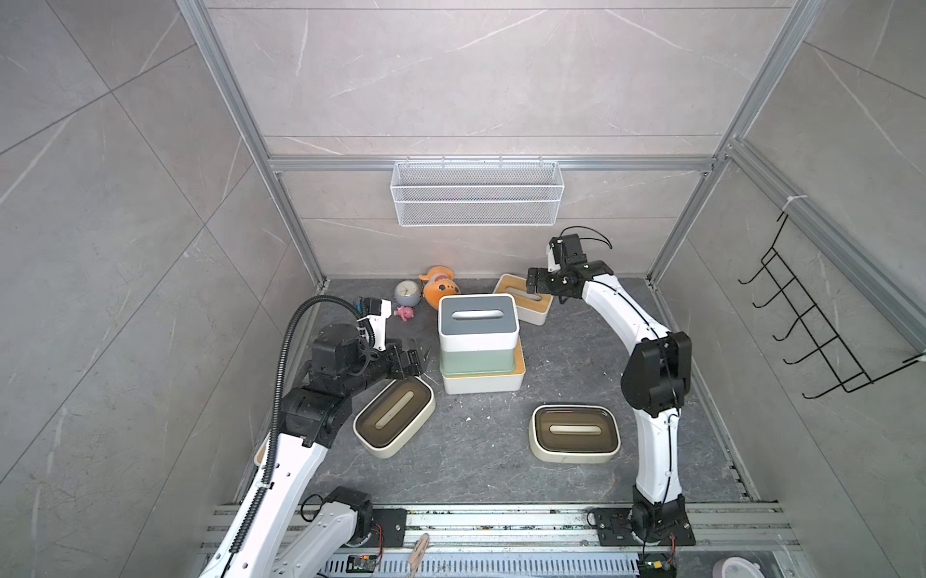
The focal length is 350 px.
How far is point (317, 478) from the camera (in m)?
0.820
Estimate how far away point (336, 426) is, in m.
0.483
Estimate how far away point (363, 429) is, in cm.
83.4
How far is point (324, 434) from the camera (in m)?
0.464
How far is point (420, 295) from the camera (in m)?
1.132
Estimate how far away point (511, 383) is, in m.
0.916
